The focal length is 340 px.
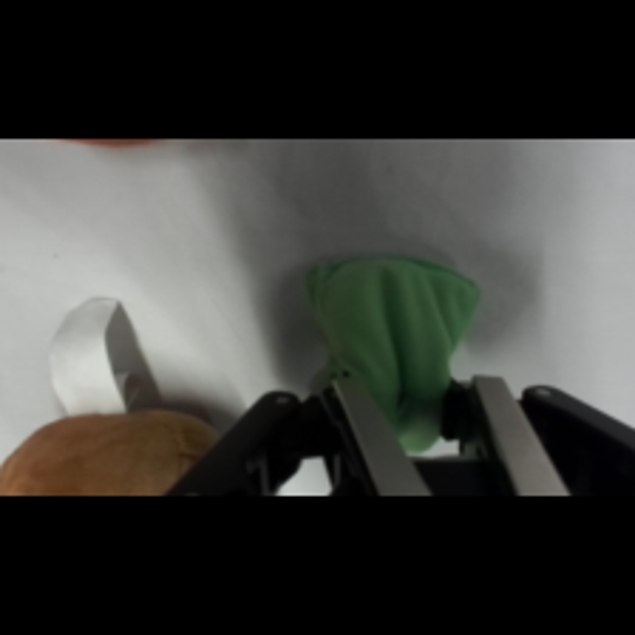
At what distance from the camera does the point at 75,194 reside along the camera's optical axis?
14.1 centimetres

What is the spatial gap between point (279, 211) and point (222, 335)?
6.4cm

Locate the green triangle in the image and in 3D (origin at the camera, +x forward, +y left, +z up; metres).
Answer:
(398, 341), at (0.128, -0.030, -0.007)

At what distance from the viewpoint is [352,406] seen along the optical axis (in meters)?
0.099

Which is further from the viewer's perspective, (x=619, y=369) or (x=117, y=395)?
(x=619, y=369)

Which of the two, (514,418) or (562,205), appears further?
(562,205)

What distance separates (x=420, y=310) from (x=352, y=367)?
0.111 ft

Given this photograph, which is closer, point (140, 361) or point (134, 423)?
point (134, 423)

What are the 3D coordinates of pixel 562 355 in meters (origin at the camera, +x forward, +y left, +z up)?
(0.167, -0.119, -0.017)

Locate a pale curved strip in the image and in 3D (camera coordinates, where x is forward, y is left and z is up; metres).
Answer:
(94, 355), at (0.141, 0.092, -0.014)

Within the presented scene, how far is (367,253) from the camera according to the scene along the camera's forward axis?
150 mm

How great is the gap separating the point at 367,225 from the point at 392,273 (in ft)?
0.092

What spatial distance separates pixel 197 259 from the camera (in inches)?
5.92

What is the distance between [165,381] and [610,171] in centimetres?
21.7

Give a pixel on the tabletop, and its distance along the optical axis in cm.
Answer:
[214, 228], 14.6 cm

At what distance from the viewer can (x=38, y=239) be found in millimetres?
147

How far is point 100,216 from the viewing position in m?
0.144

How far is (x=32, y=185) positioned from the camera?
14.0 cm

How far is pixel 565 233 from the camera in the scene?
0.147m

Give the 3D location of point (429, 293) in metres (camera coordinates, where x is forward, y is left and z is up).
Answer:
(0.133, -0.043, 0.011)
